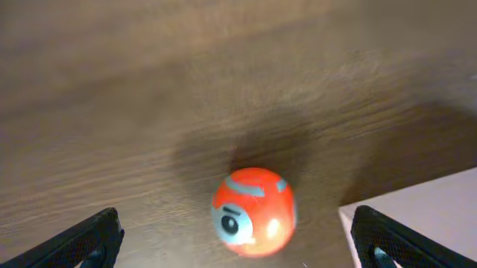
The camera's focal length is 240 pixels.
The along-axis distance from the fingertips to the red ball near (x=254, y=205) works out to 5.0 cm.
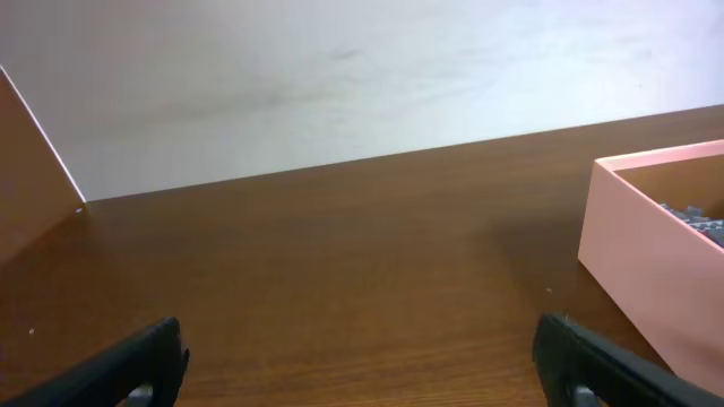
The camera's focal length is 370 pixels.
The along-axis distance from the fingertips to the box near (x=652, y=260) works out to 12.5 cm.
